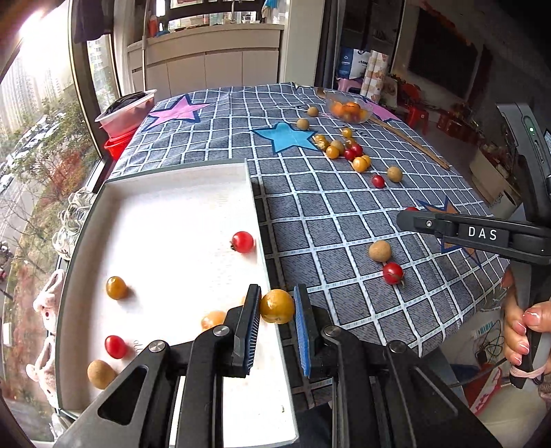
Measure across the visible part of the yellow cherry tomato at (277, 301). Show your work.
True span ≈ 2.0 cm
Edges: (277, 288), (277, 324)
Apparent span = 324 - 288 = 36 px
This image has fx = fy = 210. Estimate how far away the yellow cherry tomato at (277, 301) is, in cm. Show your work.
Distance = focal length · true span / apparent span = 210 · 2.0 / 36 = 11.7 cm
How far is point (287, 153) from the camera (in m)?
0.33
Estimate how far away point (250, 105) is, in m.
0.47
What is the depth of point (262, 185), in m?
0.28
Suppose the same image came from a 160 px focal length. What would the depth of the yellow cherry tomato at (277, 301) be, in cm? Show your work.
Distance = focal length · true span / apparent span = 160 · 2.0 / 36 = 8.9 cm
